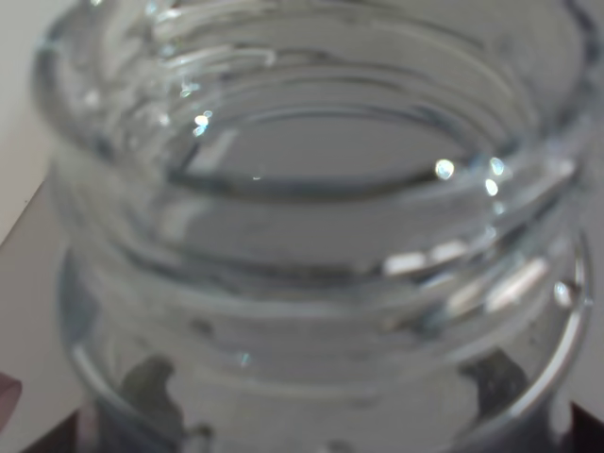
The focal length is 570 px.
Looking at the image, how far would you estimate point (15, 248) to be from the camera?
462mm

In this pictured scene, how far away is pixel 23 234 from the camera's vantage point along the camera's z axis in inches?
18.28

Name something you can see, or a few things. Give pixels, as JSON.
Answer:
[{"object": "bottle", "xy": [302, 237]}]

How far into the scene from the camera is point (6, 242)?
461 mm

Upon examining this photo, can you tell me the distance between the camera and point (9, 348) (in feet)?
1.473

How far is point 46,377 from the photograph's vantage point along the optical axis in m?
0.450
